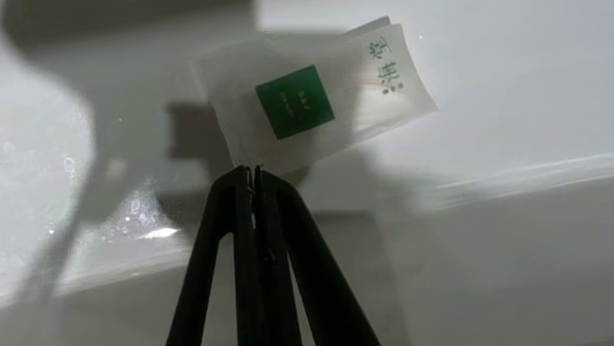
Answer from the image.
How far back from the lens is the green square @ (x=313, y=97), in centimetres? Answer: About 25.7 centimetres.
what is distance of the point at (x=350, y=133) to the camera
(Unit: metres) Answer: About 0.269 metres.
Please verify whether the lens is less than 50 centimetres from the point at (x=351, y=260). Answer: Yes
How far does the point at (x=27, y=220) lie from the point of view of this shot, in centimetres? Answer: Close to 25.9 centimetres.
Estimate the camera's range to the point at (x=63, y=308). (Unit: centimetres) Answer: It's about 26.1 centimetres away.
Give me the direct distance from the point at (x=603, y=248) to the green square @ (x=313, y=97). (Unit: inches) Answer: About 5.5 inches apart.
